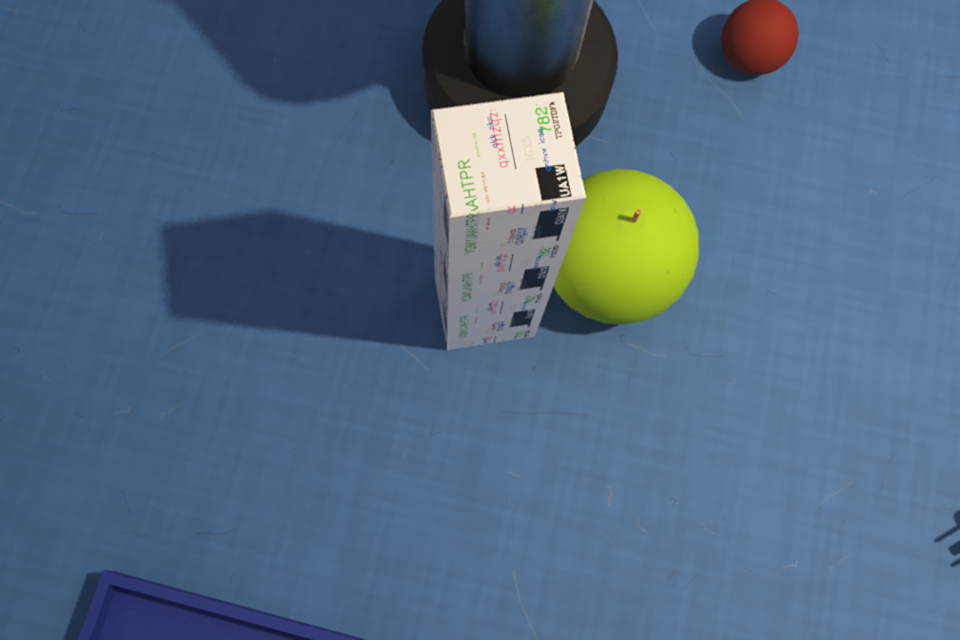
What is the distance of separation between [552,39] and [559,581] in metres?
0.249

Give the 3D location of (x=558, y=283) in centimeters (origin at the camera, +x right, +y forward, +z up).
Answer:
(3.7, 43.8, 1.7)

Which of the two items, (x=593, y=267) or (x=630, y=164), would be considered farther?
(x=630, y=164)

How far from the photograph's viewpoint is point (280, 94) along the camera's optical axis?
0.503m

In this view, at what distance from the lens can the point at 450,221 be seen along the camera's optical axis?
0.991 ft

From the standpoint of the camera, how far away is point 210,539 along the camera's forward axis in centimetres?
43.8

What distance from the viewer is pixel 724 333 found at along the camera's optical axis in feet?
1.560

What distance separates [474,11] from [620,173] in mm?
99

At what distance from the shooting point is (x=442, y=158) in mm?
303

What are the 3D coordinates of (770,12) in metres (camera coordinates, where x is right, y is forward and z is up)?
(0.149, 0.482, 0.158)

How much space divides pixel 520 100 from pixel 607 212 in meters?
0.119

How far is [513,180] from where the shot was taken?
0.302m

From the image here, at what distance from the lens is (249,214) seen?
0.483 m

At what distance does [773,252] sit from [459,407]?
183 millimetres

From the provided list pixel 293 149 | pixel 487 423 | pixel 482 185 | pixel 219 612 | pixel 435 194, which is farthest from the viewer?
pixel 293 149

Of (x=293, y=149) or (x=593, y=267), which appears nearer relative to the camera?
(x=593, y=267)

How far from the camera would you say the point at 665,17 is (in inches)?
20.66

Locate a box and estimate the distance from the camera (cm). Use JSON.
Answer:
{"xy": [501, 214], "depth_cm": 30.4}
